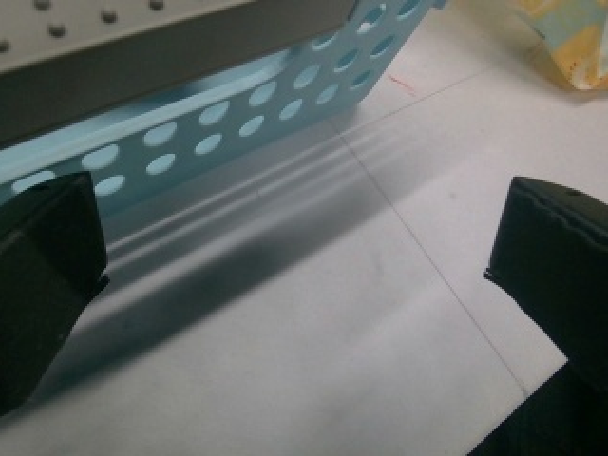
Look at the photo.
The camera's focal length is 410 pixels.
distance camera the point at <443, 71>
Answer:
189 millimeters
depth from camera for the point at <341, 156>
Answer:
156 millimeters
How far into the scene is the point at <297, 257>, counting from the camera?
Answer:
136 millimeters
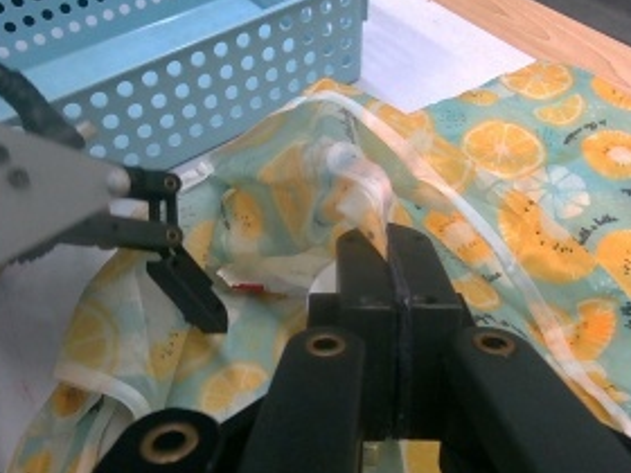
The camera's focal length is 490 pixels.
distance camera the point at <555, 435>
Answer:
52 millimeters
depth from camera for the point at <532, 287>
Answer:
198 millimeters
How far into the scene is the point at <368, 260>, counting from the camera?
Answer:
98 millimeters
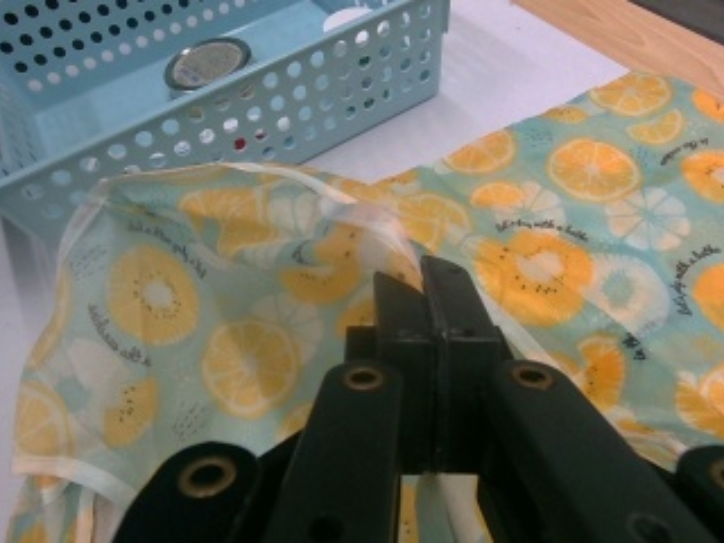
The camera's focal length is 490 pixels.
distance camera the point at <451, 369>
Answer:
81 millimeters
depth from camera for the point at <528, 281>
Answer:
249 millimeters
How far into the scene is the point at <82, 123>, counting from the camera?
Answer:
389 millimeters
